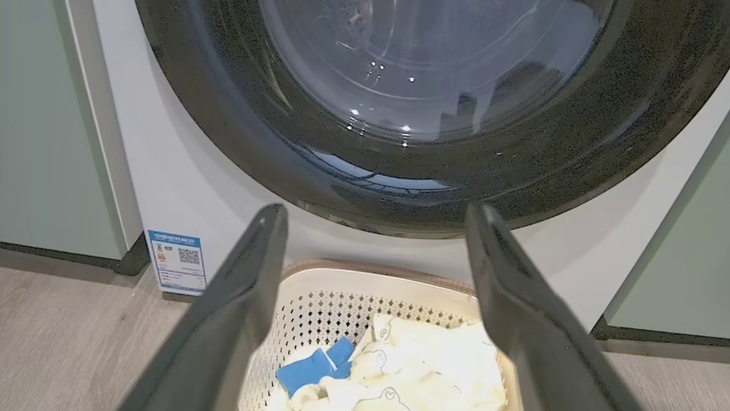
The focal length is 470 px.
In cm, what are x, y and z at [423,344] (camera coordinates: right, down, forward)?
(6.4, 15.2, 52.9)

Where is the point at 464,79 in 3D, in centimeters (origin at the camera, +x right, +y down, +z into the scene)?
(9.7, -12.2, 43.9)

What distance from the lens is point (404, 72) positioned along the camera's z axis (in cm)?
44.7

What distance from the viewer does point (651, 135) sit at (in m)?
0.389

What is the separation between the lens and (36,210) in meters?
0.599

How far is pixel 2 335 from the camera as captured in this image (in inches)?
25.94

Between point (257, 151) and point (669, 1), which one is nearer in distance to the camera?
point (669, 1)

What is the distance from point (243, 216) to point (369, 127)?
194 mm

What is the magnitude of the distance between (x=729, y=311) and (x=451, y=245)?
1.263 ft

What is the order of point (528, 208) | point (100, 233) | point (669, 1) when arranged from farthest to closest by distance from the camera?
point (100, 233) > point (528, 208) > point (669, 1)

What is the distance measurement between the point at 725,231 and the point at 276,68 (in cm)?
52.1

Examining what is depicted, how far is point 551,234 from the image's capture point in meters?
0.531

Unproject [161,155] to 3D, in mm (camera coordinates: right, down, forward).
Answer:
(-227, -56, 517)

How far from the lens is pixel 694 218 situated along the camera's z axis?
49.6 centimetres

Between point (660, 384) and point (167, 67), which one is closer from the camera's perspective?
point (167, 67)

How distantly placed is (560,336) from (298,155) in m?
0.415

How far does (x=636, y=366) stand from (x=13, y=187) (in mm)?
878

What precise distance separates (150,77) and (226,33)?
0.109 meters

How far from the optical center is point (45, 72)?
1.518 feet

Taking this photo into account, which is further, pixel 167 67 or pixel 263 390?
pixel 263 390

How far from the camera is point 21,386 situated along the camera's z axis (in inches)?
23.96

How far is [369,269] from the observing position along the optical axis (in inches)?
23.10

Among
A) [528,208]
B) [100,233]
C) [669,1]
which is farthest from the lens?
[100,233]
